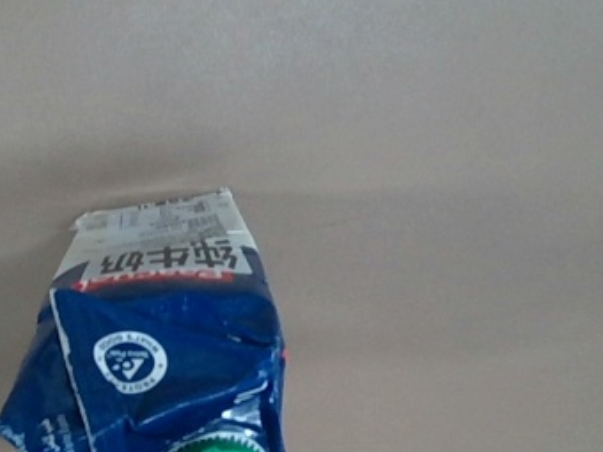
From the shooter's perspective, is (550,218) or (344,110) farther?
(550,218)

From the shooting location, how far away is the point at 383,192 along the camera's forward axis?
0.346 meters

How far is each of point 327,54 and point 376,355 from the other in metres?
0.154

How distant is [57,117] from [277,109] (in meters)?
0.101

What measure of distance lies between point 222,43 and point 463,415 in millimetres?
234

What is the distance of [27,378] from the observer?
5.77 inches

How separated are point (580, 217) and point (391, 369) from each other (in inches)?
4.90

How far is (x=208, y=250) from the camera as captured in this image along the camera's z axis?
0.218 metres

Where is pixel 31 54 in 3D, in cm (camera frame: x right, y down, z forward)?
(-12.1, -7.7, 30.2)

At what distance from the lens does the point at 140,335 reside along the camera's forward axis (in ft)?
0.528

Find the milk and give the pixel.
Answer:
(167,392)

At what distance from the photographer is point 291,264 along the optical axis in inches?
13.54

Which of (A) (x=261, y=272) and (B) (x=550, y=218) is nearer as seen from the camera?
(A) (x=261, y=272)

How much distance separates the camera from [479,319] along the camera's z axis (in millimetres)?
370

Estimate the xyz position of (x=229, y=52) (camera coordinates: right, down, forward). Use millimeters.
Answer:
(-33, -79, 318)

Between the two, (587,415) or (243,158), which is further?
(587,415)

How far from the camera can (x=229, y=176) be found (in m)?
0.330

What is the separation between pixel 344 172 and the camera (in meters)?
0.340
